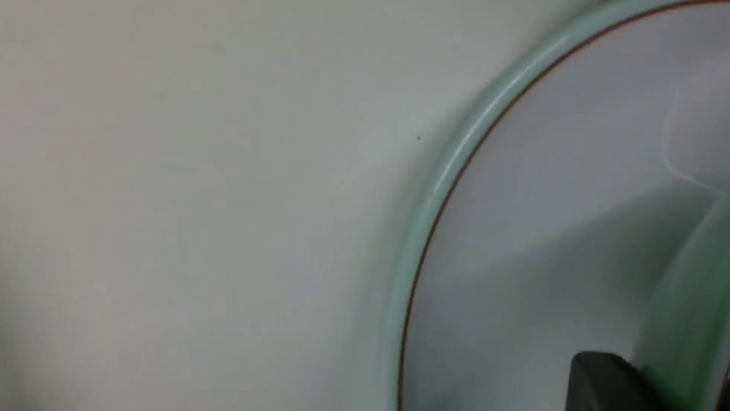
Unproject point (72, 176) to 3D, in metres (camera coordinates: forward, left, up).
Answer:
(0.136, 0.058, 0.006)

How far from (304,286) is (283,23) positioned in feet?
0.186

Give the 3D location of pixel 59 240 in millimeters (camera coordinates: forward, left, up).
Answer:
(134, 60, -7)

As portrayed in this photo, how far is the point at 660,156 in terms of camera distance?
0.501 feet

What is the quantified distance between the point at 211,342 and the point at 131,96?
53mm

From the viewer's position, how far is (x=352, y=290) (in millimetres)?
145

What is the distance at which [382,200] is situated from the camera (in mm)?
148

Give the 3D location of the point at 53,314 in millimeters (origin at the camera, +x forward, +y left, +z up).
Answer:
(132, 61, -21)

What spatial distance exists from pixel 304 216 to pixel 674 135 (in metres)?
0.085

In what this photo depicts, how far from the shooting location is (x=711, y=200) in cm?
15.4

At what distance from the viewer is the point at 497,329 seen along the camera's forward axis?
0.146 m

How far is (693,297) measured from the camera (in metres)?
0.116

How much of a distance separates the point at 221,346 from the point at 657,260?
9.8cm

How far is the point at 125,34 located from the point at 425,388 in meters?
0.096

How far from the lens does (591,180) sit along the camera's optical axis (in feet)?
0.492

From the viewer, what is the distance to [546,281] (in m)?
0.148

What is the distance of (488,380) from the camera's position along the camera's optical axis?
0.476 ft

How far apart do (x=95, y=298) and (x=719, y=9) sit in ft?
0.492
